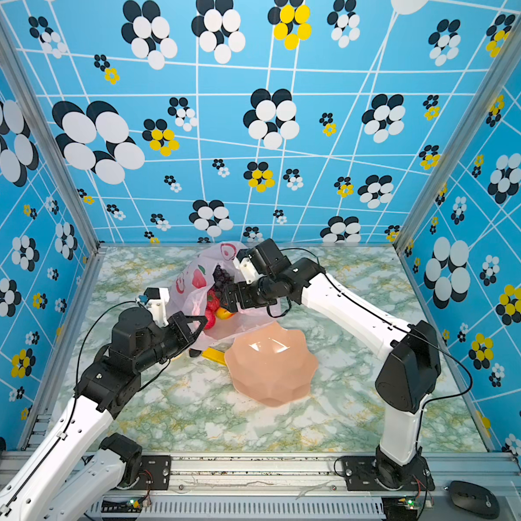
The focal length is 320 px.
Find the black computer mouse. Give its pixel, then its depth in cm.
(460, 491), 71.2 cm
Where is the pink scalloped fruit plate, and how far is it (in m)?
(274, 364), 0.927 m
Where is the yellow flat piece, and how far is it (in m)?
(214, 355), 0.937 m
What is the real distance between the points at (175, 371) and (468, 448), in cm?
76.9
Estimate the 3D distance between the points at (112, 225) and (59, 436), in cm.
87.6
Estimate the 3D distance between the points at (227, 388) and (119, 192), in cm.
72.9
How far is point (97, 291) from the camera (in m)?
1.100
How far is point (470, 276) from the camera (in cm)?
92.0
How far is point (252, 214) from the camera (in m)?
1.175
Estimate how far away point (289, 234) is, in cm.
124.4
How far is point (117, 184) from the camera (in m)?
1.060
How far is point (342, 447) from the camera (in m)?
0.793
